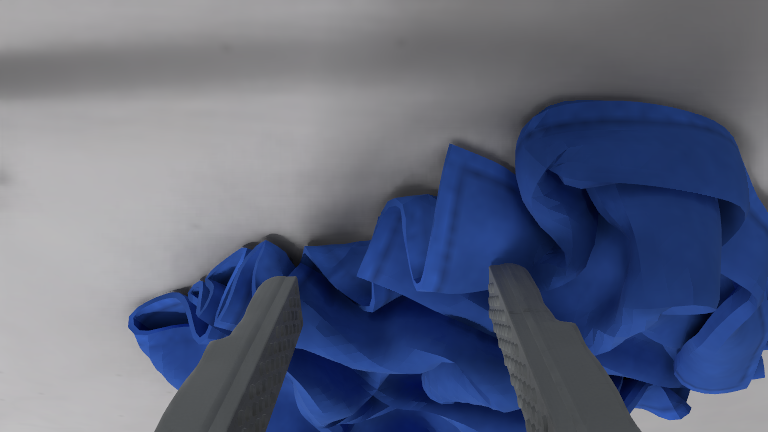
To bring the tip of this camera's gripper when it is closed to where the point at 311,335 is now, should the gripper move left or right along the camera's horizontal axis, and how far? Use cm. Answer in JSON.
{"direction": "left", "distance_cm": 2.7}

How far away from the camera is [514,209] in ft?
0.52

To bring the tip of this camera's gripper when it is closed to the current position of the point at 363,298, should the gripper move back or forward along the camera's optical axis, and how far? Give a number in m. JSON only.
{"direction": "forward", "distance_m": 0.023}

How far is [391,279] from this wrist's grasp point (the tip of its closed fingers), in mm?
9

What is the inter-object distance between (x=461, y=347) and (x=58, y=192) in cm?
13.3

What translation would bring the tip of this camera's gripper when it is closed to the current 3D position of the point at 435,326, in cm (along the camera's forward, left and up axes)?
(0.6, -1.3, -1.1)

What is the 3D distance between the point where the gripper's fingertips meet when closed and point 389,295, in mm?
17

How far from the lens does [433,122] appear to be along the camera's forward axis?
5.89 inches

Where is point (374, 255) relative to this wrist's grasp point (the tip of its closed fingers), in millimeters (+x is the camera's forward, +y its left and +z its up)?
(6, 6, 12)

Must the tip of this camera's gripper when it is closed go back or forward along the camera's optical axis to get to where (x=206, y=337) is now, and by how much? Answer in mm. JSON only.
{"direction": "forward", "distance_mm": 22}

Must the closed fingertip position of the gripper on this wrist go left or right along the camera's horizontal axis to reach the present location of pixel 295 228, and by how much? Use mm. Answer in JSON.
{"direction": "left", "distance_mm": 33}

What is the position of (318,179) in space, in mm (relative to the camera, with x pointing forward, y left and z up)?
(166, 20, 11)

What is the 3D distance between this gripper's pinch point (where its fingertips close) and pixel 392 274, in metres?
0.009

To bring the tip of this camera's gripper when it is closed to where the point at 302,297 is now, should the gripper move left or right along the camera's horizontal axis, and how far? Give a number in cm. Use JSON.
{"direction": "left", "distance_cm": 3.0}

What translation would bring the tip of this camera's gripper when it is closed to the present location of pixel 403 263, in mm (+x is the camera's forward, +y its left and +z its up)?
(8, -3, 9)

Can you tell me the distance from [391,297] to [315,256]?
29 mm

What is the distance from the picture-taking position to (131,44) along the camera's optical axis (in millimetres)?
130

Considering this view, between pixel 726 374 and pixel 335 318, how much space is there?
15.7 cm

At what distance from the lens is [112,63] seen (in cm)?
13.4

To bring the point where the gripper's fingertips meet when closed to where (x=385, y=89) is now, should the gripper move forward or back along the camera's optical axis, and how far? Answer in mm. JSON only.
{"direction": "back", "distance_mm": 25}
